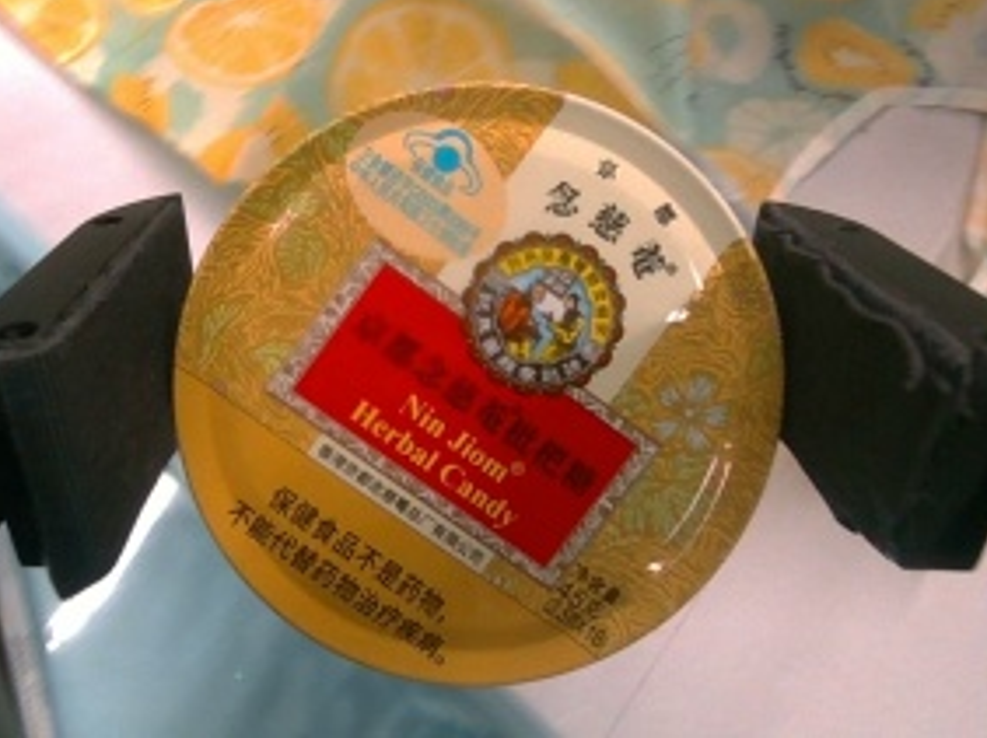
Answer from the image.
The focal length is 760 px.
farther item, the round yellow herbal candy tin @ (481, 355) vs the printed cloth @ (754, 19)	the printed cloth
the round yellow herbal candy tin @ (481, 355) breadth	64mm
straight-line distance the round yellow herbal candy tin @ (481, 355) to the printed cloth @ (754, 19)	299mm
